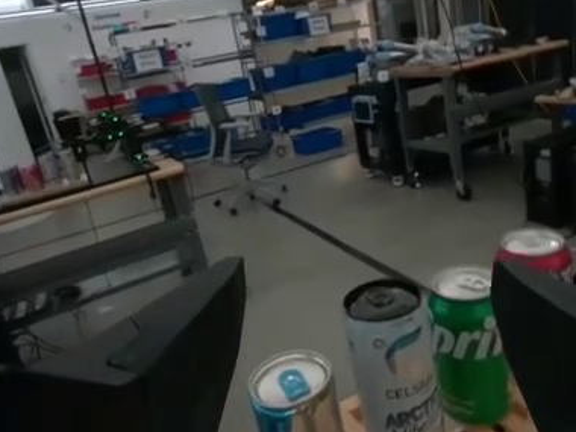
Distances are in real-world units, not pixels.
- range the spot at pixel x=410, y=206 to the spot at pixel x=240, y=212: 1.50 m
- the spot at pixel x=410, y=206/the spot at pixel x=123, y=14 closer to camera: The spot at pixel x=410, y=206
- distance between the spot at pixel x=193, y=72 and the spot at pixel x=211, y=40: 0.37 m
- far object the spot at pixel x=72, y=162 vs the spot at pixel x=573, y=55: The spot at pixel x=573, y=55
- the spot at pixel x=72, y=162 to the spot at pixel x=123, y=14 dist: 2.68 m
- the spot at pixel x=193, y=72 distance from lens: 5.00 m
